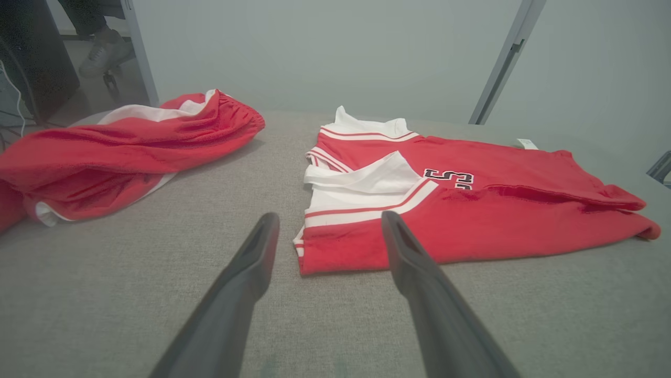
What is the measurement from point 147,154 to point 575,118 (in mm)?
1245

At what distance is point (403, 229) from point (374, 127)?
34.8 cm

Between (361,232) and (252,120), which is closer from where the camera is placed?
(361,232)

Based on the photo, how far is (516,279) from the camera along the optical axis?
23.4cm

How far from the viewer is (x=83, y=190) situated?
22.1 cm

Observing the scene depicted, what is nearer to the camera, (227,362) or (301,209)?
(227,362)

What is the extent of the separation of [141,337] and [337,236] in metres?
0.157

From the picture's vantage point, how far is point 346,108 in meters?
0.783

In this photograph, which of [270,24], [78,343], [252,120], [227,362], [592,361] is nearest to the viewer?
[227,362]

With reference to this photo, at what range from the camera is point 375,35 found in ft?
2.165

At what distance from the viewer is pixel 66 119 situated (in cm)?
115.8

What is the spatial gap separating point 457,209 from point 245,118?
0.879 ft

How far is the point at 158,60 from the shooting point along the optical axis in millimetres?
657

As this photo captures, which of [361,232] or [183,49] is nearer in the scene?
[361,232]

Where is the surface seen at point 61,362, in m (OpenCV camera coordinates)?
(-0.178, 0.105, 0.155)

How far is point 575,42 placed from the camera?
705 mm

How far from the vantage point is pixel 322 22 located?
0.631 m

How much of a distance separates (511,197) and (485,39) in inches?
24.42

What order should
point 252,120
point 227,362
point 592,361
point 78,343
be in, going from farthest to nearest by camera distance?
1. point 252,120
2. point 592,361
3. point 78,343
4. point 227,362

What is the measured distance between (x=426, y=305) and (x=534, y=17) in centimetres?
94.0

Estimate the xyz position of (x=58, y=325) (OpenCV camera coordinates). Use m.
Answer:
(-0.193, 0.087, 0.168)

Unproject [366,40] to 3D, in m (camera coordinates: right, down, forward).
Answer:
(0.085, -0.423, 0.665)

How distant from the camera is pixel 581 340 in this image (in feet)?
0.668
